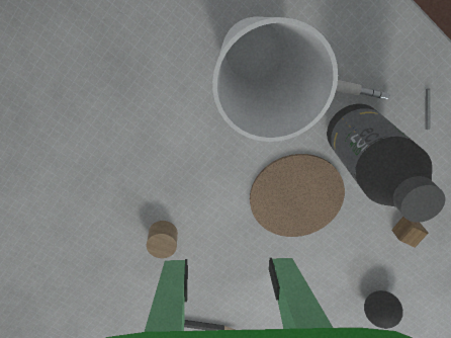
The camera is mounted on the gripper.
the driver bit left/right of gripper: right
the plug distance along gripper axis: 25.7 centimetres
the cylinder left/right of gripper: left
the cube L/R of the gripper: right
